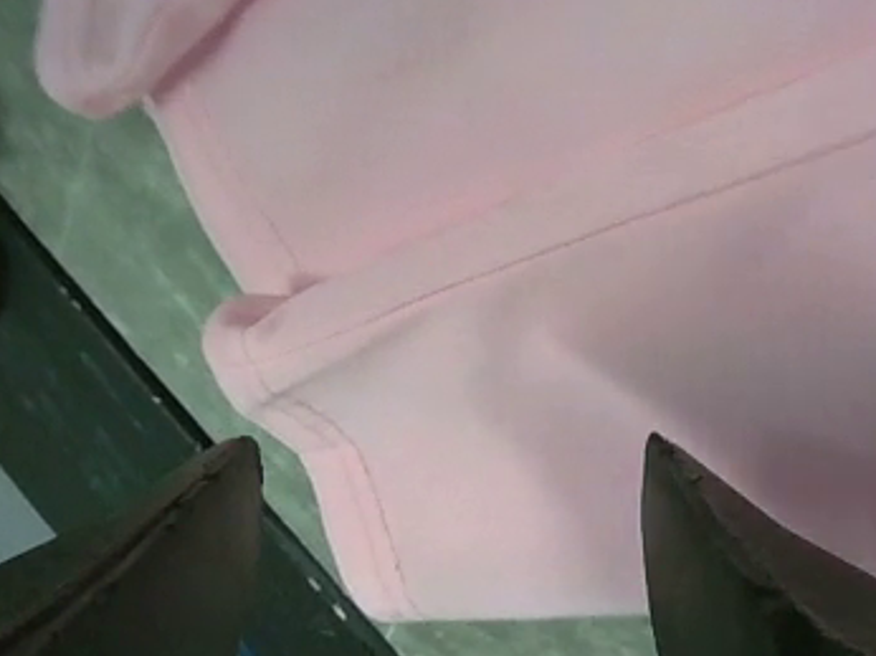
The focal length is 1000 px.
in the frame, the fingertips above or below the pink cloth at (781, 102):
below
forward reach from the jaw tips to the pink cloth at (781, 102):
41 mm
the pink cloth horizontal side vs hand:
right
